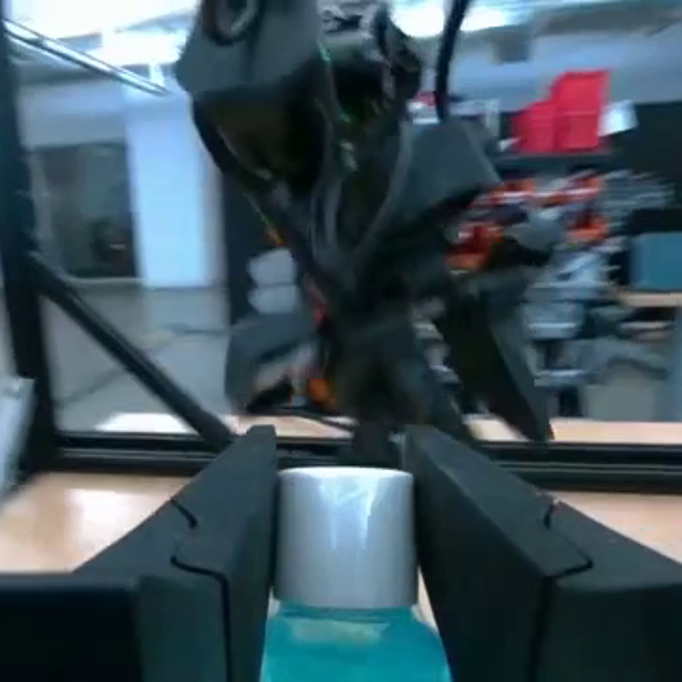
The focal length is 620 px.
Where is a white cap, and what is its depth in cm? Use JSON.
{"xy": [345, 518], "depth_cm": 8.8}
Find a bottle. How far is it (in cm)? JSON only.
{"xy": [345, 633], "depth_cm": 8.5}
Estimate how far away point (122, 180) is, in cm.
489.2
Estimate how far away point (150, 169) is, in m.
4.864
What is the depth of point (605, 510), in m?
0.529
